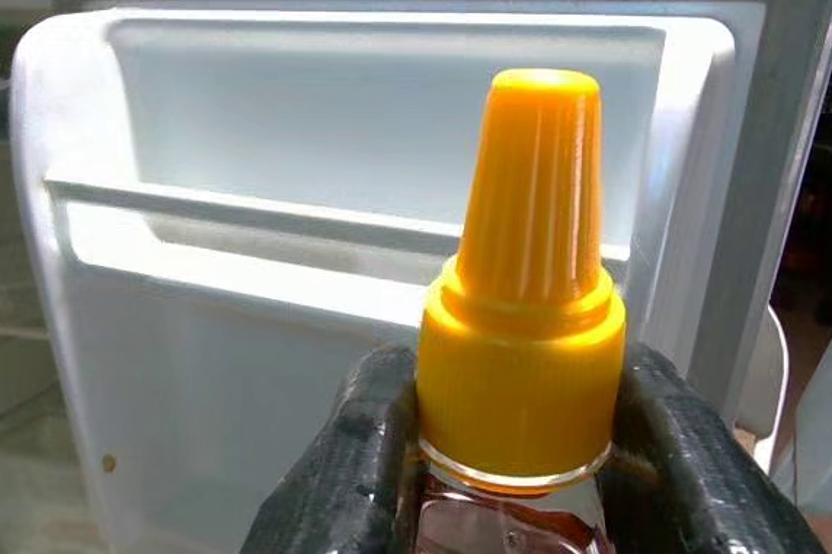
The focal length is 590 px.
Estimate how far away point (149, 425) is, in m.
0.408
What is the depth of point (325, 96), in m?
0.296
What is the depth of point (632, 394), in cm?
8.0
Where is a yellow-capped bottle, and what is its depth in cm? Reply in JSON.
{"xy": [521, 332], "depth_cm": 6.9}
